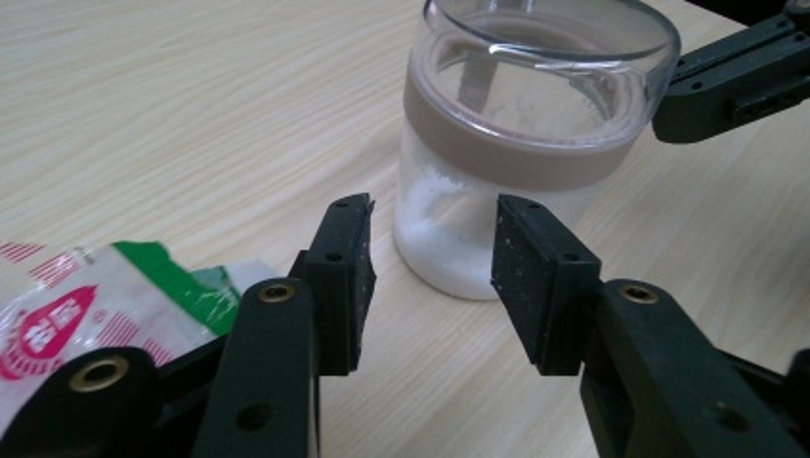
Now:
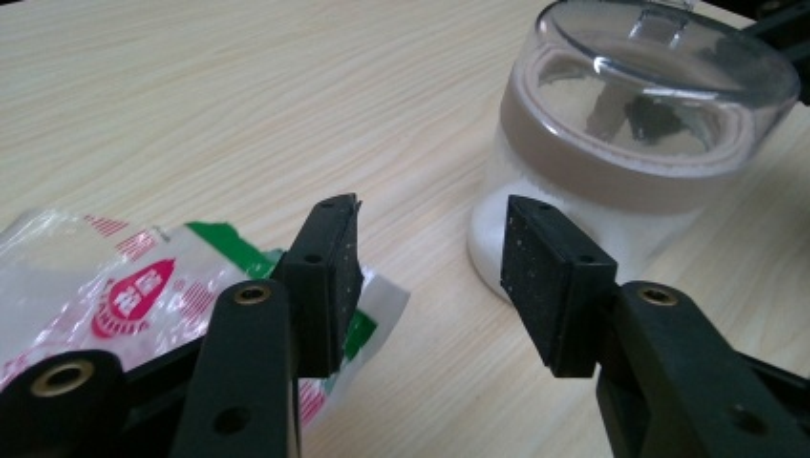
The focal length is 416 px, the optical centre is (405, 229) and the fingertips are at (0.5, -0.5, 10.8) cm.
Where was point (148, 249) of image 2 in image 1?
[68, 273]
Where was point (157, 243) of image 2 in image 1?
[79, 266]
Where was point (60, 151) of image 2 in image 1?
out of view
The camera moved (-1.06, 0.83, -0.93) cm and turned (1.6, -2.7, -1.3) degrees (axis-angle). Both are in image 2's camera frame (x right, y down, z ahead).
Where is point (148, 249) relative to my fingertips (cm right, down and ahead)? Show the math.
Same point in image 1: (68, 273)
Lens distortion: small
Without the rotation = (68, 273) rotated by (-1.6, 2.7, 1.3) degrees = (97, 276)
Parallax in x = 97 - 148 = -51 px
Pixels from centre = 97 - 405 = -308 px
Depth = (focal length * move right - pixels from centre * move ahead) / parallax = (416 * (-1.06) - (-308) * (-0.93)) / (-51) = (-440.96 - 286.44) / (-51) = -727.4 / (-51) = 14.3 cm
Right of the camera = (x - centre x) * depth / focal length = (148 - 405) * 14.3 / 416 = -8.8 cm
Down from the camera = (y - centre y) * depth / focal length = (249 - 229) * 14.3 / 416 = 0.7 cm
From the fingertips = (right, down, depth) - fingertips = (-8.8, 0.7, 14.3) - (0.5, -0.5, 10.8) = (-9.3, 1.2, 3.5) cm
Would closing now pinch that exact spot? no
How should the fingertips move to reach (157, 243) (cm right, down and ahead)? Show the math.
Same point in image 1: (79, 266)
Lens distortion: small
Without the rotation = (79, 266) rotated by (-1.6, 2.7, 1.3) degrees = (108, 269)
Parallax in x = 108 - 157 = -49 px
Pixels from centre = 108 - 405 = -297 px
Depth = (focal length * move right - pixels from centre * move ahead) / parallax = (416 * (-1.06) - (-297) * (-0.93)) / (-49) = (-440.96 - 276.21) / (-49) = -717.17 / (-49) = 14.6 cm
Right of the camera = (x - centre x) * depth / focal length = (157 - 405) * 14.6 / 416 = -8.7 cm
Down from the camera = (y - centre y) * depth / focal length = (243 - 229) * 14.6 / 416 = 0.5 cm
From the fingertips = (right, down, depth) - fingertips = (-8.7, 0.5, 14.6) - (0.5, -0.5, 10.8) = (-9.2, 1.0, 3.8) cm
Would closing now pinch that exact spot? no
